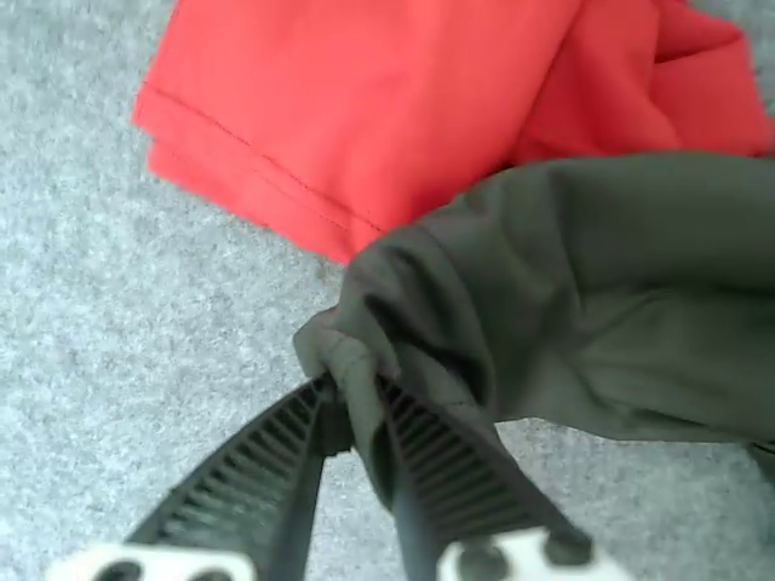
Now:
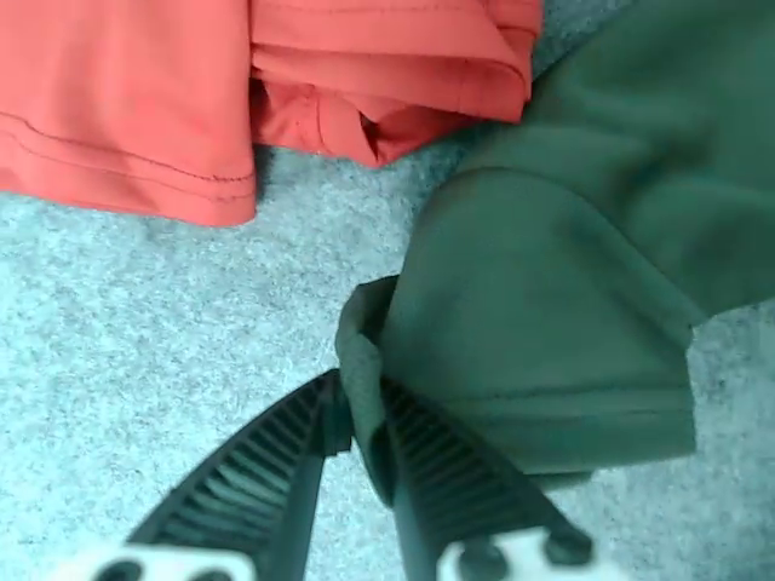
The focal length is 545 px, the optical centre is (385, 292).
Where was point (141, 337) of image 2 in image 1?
[278, 356]
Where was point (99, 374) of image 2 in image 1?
[227, 377]
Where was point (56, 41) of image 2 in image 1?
[333, 111]
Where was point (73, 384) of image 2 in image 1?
[198, 379]
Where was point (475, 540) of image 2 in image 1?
on the gripper
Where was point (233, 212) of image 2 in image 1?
hidden
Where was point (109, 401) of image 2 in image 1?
[226, 403]
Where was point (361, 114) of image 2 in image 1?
hidden
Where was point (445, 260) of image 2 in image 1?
[602, 383]
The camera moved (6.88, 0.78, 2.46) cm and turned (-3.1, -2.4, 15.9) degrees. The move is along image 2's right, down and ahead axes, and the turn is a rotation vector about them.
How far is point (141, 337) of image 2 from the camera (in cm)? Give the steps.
In image 1: (278, 356)
Lens distortion: small
Without the rotation = (278, 356) rotated by (3.1, 2.4, -15.9) degrees = (319, 350)
Shift in x = 319 − 141 = 178 px
Pixels from centre = 319 − 385 = -66 px
Depth = (focal length × move right − pixels from centre × move ahead) ÷ shift = (545 × 6.88 − (-66) × 2.46) ÷ 178 = (3749.6 − (-162.36)) ÷ 178 = 3911.96 ÷ 178 = 22.0 cm
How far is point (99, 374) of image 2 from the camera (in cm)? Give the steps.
In image 1: (227, 377)
Lens distortion: small
Without the rotation = (227, 377) rotated by (3.1, 2.4, -15.9) degrees = (277, 383)
Shift in x = 277 − 99 = 178 px
Pixels from centre = 277 − 385 = -108 px
Depth = (focal length × move right − pixels from centre × move ahead) ÷ shift = (545 × 6.88 − (-108) × 2.46) ÷ 178 = (3749.6 − (-265.68)) ÷ 178 = 4015.28 ÷ 178 = 22.6 cm
